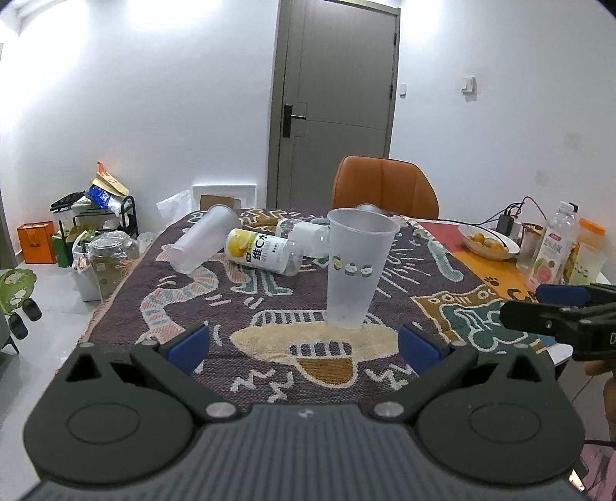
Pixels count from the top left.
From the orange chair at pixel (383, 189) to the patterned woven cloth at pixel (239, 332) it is 93cm.
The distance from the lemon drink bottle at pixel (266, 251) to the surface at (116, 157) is 186cm.
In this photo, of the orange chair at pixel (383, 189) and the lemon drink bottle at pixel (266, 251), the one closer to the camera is the lemon drink bottle.
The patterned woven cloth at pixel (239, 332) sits 35cm from the camera.
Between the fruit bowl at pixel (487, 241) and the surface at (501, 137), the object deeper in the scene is the surface at (501, 137).
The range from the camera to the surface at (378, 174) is 109cm.
